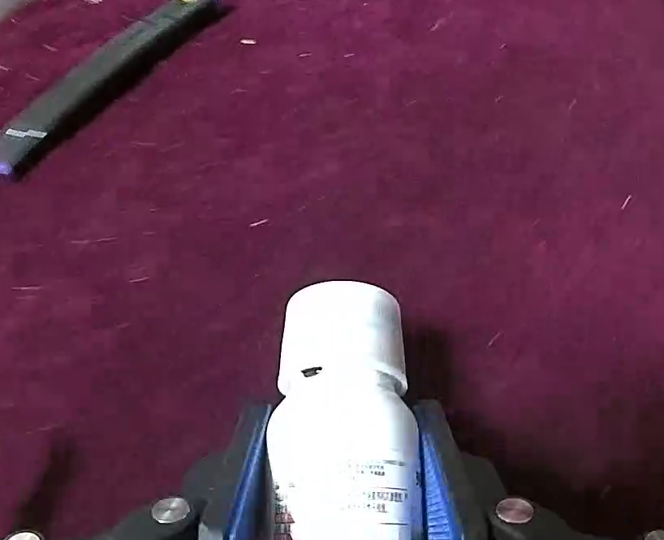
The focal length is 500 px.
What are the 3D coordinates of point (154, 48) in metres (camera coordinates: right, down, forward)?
(-0.091, -0.115, 0.229)

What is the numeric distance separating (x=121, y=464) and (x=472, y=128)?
0.546 feet

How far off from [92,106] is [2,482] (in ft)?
0.601

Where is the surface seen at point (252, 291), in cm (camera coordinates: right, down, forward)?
(-2.5, 0.7, 16.0)

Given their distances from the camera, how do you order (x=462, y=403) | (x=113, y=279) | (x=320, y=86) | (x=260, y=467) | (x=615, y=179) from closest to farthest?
1. (x=260, y=467)
2. (x=462, y=403)
3. (x=615, y=179)
4. (x=113, y=279)
5. (x=320, y=86)

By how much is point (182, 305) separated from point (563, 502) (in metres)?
0.132

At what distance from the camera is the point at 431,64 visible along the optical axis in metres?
0.192

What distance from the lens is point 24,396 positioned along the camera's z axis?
0.160 m

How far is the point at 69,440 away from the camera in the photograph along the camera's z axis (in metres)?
0.148

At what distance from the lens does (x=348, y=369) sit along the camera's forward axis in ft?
0.340

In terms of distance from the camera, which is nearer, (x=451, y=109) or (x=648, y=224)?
(x=648, y=224)

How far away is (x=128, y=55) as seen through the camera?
22.4 cm

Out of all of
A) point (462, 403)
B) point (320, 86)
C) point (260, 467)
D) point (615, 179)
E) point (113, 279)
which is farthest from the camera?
point (320, 86)

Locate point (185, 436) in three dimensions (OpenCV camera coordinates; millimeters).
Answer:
(-45, 50, 141)

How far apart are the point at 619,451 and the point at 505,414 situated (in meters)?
0.035

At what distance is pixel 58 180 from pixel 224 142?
0.289 ft

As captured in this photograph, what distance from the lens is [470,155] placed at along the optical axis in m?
0.167

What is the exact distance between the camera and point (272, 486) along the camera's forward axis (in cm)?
9.3

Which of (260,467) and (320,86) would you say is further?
(320,86)

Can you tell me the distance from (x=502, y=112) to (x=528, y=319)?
82 mm

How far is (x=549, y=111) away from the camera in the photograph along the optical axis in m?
0.170

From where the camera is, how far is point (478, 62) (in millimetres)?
188
